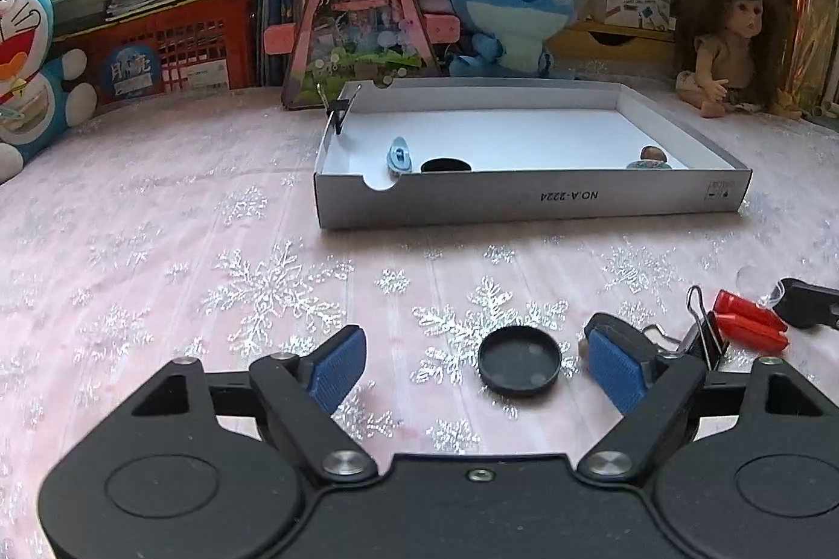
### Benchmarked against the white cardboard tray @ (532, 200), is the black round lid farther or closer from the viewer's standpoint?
closer

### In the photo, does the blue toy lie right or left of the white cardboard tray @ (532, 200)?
left

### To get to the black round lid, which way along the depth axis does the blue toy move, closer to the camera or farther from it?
closer

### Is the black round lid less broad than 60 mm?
yes

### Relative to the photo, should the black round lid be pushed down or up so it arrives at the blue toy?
up

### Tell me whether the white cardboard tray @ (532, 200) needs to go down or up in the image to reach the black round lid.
down

